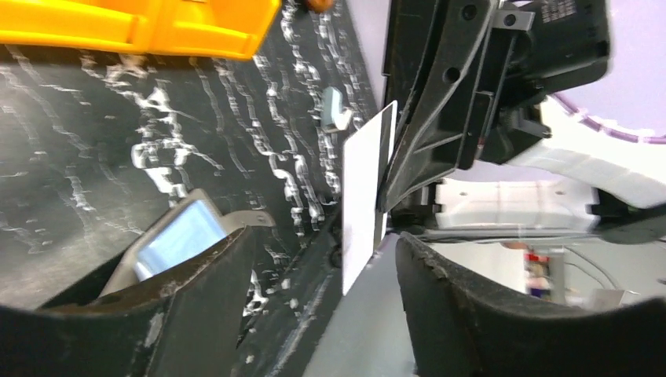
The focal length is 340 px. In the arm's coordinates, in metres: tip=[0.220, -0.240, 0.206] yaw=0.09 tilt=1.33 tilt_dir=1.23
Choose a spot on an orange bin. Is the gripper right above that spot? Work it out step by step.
Orange bin: at (197, 27)
Going straight down, the gripper lands at: (95, 243)
Offset right in the image: about 0.031 m
Offset up in the image: about 0.178 m
Image right, in the arm's axes = (cos(yaw), sin(yaw)) = (cos(0.09), sin(0.09)) = (0.996, 0.090)
Image up, in the arm's axes = (-sin(yaw), cos(yaw)) = (-0.090, 0.996)
Move = offset right * image right + offset up * image up = 0.031 * (0.996, 0.090) + 0.178 * (-0.090, 0.996) = (0.015, 0.180) m
Target = tip + move = (0.220, -0.240) + (0.015, 0.180) = (0.235, -0.060) m
Distance to move = sqrt(0.015^2 + 0.180^2) = 0.181 m
Lined up (within 0.02 m)? 0.181 >= 0.02, so no
